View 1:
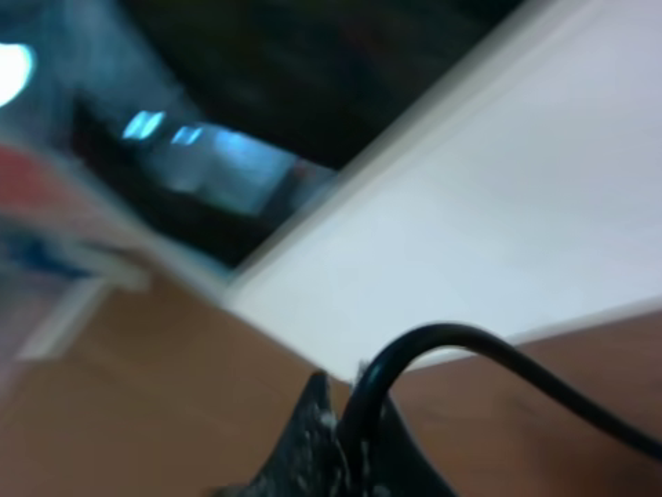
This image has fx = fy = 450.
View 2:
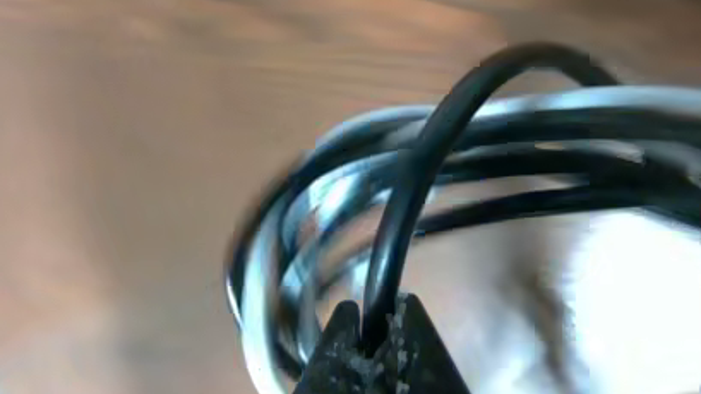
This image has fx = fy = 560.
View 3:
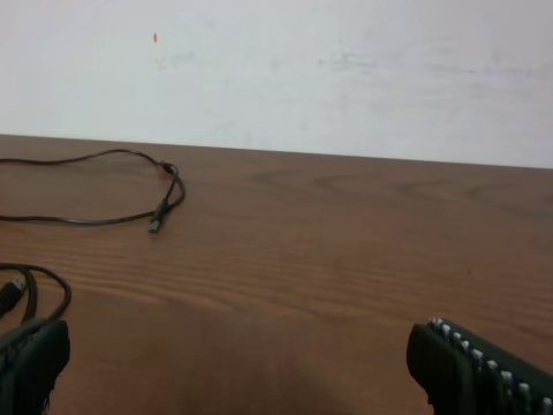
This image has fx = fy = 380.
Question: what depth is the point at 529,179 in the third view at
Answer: 58.4 cm

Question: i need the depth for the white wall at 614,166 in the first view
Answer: 44.3 cm

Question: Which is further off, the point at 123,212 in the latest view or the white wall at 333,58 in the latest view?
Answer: the white wall at 333,58 in the latest view

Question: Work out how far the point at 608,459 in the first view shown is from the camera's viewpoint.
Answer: 48.8 cm

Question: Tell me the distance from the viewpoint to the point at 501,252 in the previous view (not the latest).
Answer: 15.5 cm

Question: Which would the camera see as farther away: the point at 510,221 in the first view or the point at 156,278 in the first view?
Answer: the point at 156,278 in the first view

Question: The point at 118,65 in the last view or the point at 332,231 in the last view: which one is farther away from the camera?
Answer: the point at 118,65 in the last view

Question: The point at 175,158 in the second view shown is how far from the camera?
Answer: 25.8 cm

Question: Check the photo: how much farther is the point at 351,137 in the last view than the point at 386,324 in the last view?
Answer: 28.3 cm

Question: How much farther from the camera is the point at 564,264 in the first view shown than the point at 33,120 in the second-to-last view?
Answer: 19.4 cm

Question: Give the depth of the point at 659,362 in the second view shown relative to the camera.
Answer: 13.2 cm

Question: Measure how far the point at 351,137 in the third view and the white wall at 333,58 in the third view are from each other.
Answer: 12.5 cm

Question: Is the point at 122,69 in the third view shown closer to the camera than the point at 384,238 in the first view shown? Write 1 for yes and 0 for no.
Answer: 1

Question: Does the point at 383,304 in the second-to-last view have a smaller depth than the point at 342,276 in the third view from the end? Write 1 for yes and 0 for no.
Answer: 1

